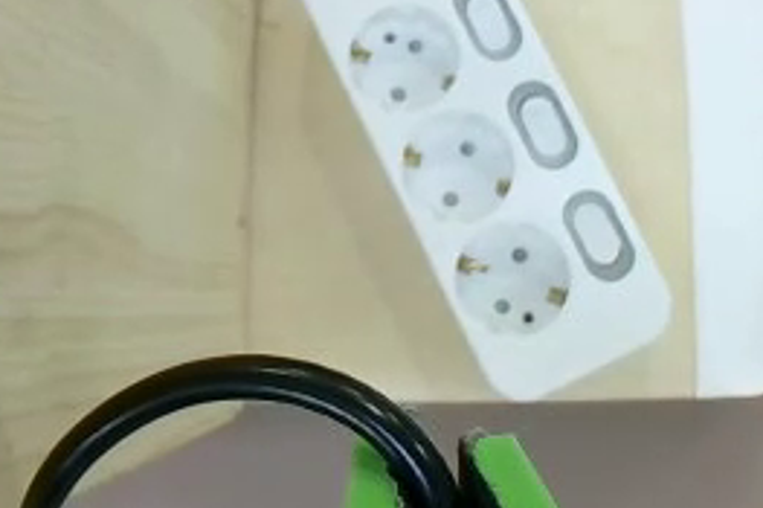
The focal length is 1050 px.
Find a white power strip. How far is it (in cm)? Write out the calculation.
Pixel: (541, 256)
Edges: (393, 186), (569, 98)
Span in the image = sqrt((569 - 393)^2 + (186 - 98)^2) = 197 px
Physical span: about 6.6 cm
Depth = focal length * physical span / span in the image = 1050 * 6.6 / 197 = 35.2 cm
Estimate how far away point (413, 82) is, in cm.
35.1
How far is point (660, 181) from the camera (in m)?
0.379
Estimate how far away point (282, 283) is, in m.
0.387
